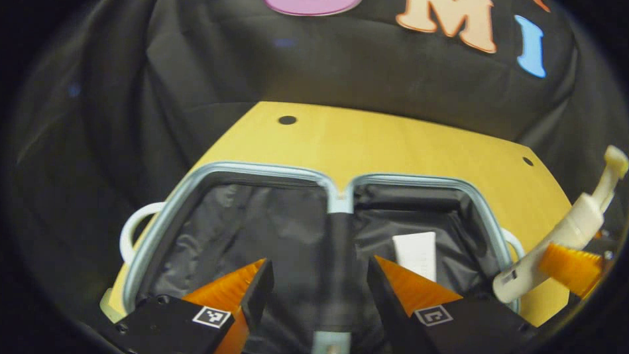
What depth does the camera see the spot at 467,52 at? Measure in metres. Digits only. 0.383
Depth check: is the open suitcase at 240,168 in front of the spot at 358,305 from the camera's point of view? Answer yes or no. no
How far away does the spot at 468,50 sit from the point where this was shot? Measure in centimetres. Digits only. 37.7
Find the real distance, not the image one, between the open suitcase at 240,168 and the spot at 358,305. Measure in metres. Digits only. 0.265
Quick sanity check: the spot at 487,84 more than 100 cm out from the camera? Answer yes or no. no
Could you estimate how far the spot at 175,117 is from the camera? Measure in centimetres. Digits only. 61.7
